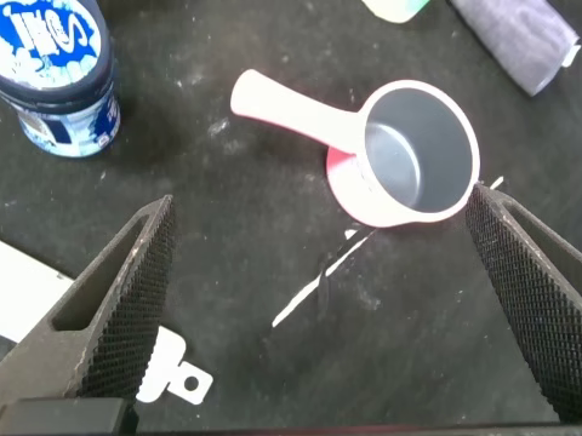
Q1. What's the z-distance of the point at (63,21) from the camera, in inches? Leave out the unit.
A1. 5.8

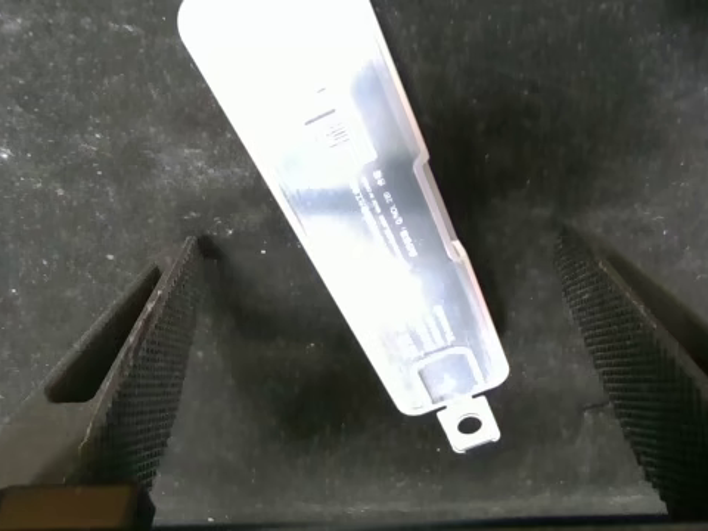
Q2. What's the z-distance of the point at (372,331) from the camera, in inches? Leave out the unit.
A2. 5.1

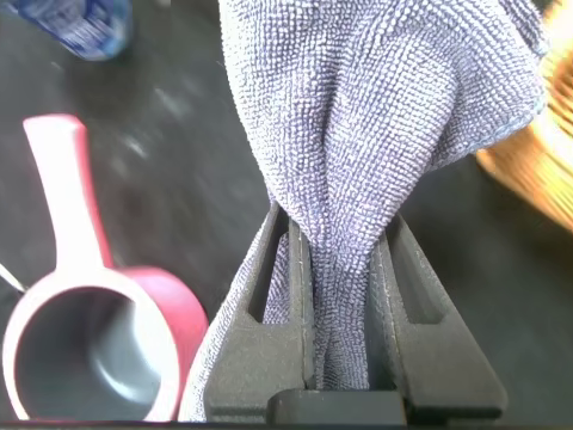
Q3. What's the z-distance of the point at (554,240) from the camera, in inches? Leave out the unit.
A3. 7.7

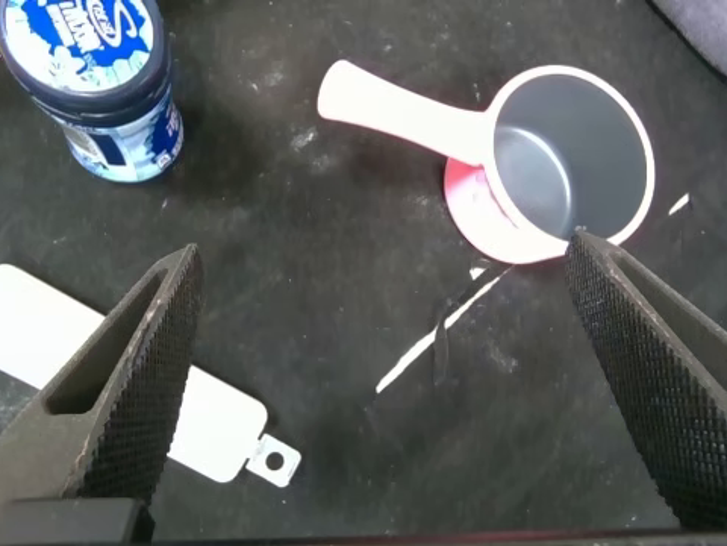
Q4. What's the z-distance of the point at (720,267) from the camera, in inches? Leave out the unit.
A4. 12.2

